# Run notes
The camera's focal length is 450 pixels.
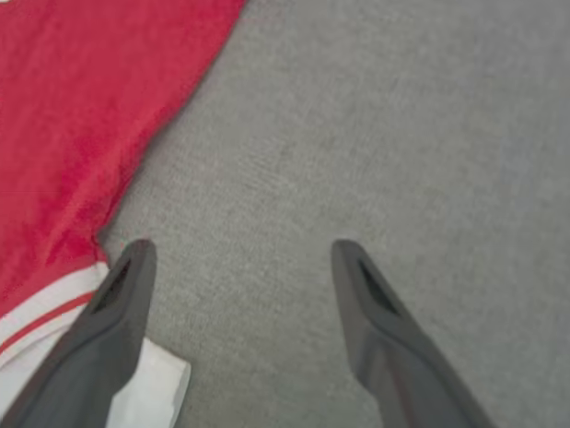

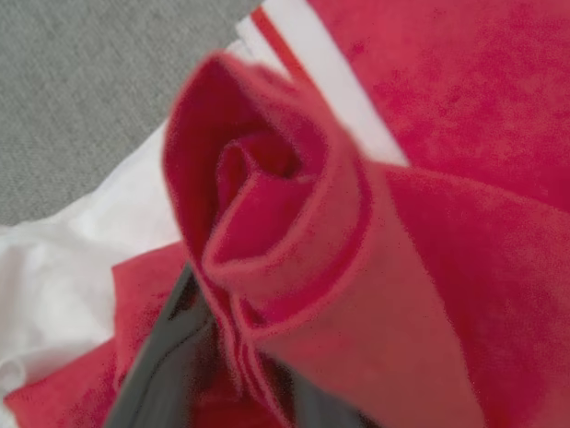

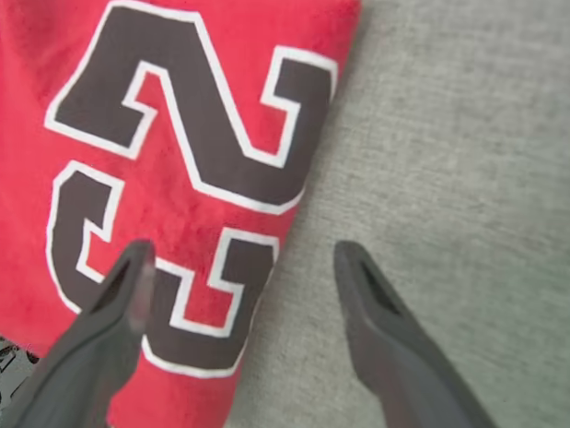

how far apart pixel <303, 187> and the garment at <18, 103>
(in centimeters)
Around 9.9 centimeters.
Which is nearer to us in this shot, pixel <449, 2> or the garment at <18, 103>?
Pixel <449, 2>.
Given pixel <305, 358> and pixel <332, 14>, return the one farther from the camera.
Pixel <305, 358>.
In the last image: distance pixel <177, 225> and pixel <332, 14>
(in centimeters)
Around 6.6 centimeters.
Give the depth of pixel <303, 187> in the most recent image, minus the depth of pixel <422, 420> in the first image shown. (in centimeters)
5.9 centimeters.
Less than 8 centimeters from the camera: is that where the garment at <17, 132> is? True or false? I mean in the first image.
False.
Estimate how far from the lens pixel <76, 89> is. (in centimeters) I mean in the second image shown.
Around 13.0 centimeters.
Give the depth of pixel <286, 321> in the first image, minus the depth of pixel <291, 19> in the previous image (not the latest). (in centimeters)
7.2 centimeters.
